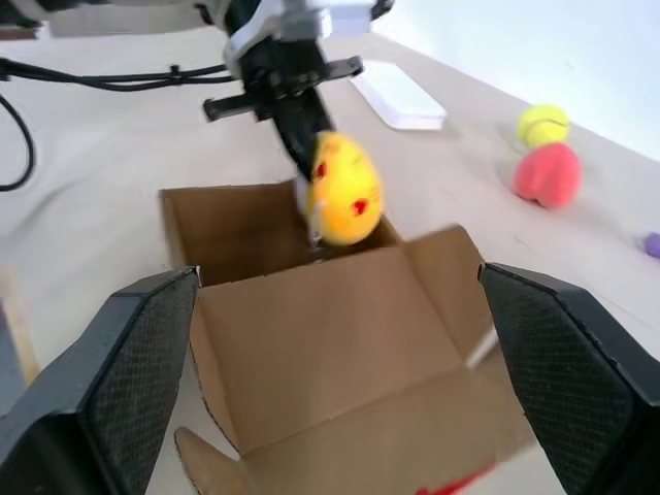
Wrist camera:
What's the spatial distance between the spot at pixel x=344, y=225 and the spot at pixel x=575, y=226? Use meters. 0.316 meters
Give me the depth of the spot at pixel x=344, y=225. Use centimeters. 24.7 centimeters
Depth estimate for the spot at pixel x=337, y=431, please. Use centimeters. 22.5 centimeters
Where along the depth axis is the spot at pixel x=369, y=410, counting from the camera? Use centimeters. 23.4 centimeters
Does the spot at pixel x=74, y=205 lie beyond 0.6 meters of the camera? no
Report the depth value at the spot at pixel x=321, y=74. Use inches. 9.8 inches
